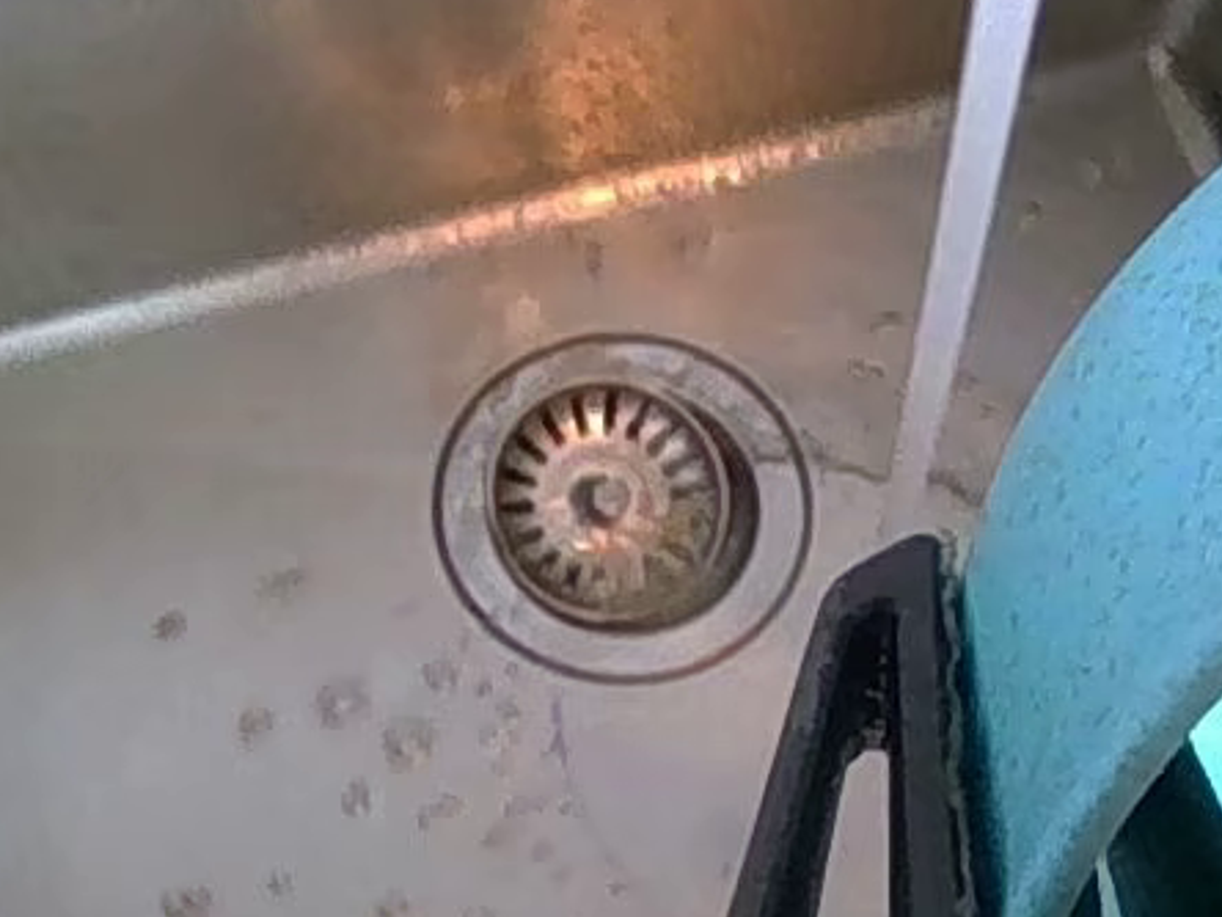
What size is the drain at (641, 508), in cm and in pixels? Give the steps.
Physical size ≈ 11.5 cm
Edge pixels: (436, 508), (807, 508)
Apparent size = 807 - 436 = 371 px
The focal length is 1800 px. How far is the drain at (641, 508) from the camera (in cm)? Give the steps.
Depth = focal length * physical size / apparent size = 1800 * 11.5 / 371 = 55.8 cm
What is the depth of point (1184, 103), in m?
0.608
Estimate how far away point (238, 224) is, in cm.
53.9
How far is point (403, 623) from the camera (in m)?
0.540
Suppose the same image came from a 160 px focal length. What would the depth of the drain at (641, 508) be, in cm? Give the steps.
Depth = focal length * physical size / apparent size = 160 * 11.5 / 371 = 5.0 cm
